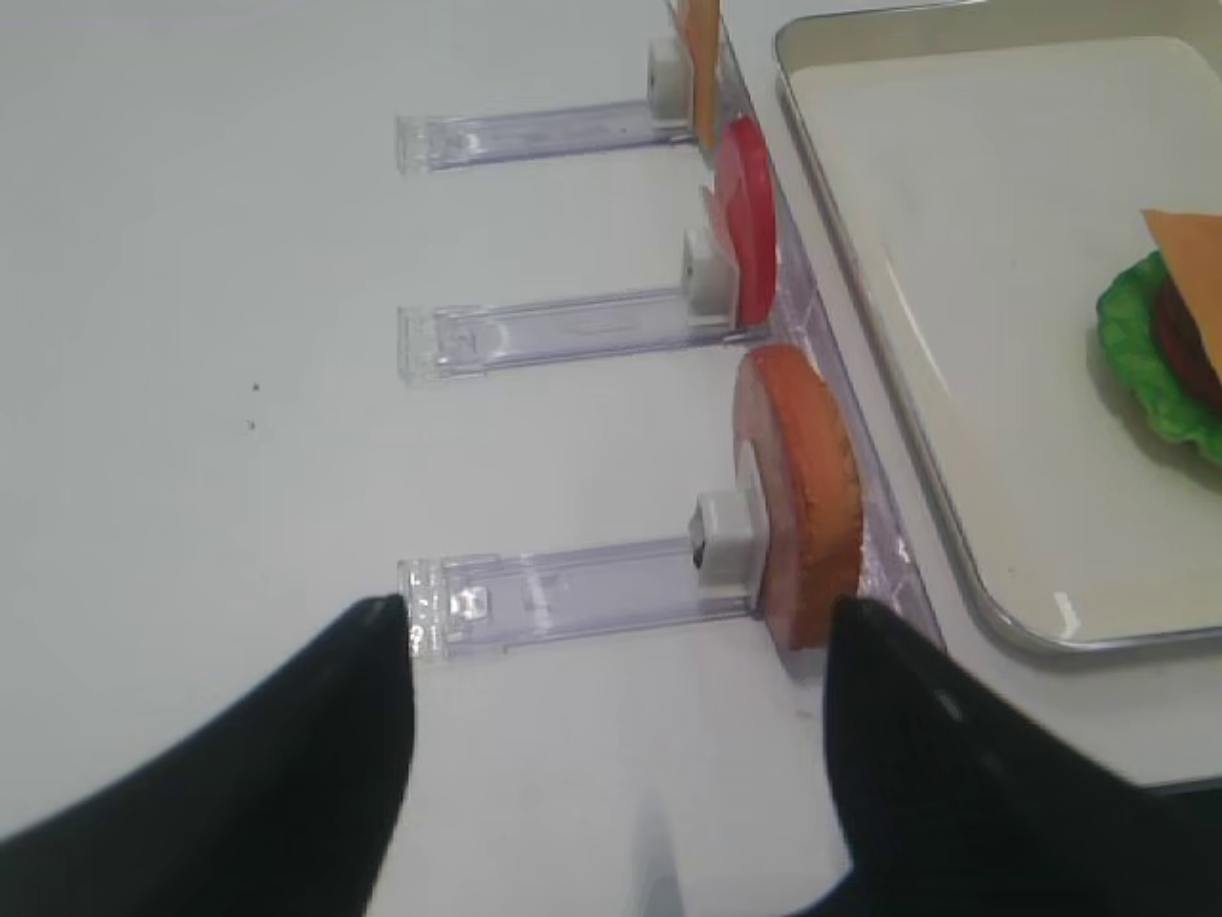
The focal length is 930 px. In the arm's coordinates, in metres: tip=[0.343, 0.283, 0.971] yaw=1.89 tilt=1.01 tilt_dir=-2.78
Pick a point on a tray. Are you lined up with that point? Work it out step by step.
Tray: at (990, 144)
Spot straight below the gripper: (659, 902)
Offset right in the picture ≈ 0.183 m
Offset up in the picture ≈ 0.342 m
Picture right, in the arm's axes = (cos(yaw), sin(yaw)) = (cos(1.89), sin(1.89)) = (-0.314, 0.949)
Picture up, in the arm's axes = (-sin(yaw), cos(yaw)) = (-0.949, -0.314)
Move = offset right × picture right + offset up × picture up = 0.183 × (-0.314, 0.949) + 0.342 × (-0.949, -0.314) = (-0.382, 0.066) m
Target = tip + move = (0.343, 0.283) + (-0.382, 0.066) = (-0.039, 0.349) m
Length of the move = √((-0.382)² + 0.066²) = 0.388 m
Lined up (within 0.02 m)? 0.388 ≥ 0.02, so no
